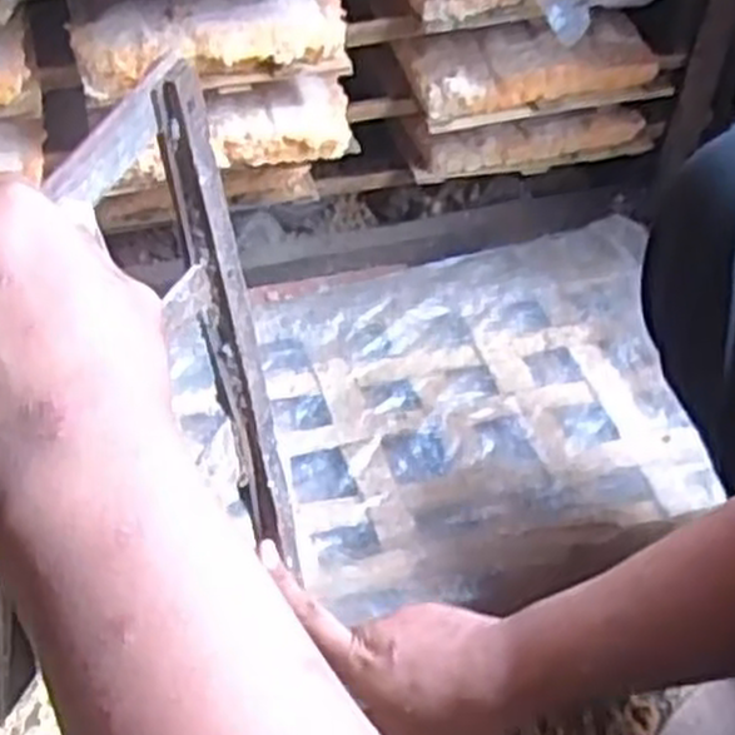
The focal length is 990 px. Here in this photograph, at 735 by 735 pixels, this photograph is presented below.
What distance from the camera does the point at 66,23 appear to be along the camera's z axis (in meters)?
0.82

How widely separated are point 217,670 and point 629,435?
2.222 ft

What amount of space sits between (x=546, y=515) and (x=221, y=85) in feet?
1.40

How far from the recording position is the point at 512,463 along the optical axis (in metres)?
0.79

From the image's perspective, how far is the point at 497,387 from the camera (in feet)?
2.78

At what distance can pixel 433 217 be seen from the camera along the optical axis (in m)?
1.10

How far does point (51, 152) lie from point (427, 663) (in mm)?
604

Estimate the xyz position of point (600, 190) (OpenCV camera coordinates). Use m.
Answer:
(0.237, -0.182, 1.124)

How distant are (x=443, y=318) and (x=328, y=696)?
0.72 meters

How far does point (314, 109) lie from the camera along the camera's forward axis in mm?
878

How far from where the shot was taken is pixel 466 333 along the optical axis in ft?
2.92

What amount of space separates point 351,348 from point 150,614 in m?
0.67

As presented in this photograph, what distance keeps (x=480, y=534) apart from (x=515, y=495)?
49 mm

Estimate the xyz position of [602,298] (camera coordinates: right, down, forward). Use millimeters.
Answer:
(203, -57, 940)

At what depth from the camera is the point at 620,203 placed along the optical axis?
1.13 metres

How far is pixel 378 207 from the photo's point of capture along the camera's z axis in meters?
1.13

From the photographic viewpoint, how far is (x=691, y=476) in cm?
79.3

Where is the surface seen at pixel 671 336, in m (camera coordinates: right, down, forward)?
(0.169, -0.015, 0.606)
